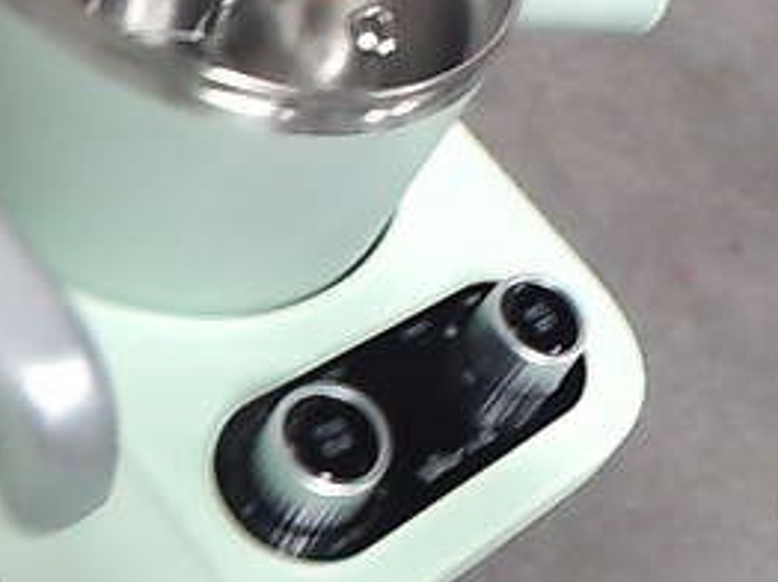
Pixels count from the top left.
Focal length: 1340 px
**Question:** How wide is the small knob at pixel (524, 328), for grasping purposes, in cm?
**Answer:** 4.2 cm

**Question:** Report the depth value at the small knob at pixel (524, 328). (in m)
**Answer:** 0.402 m

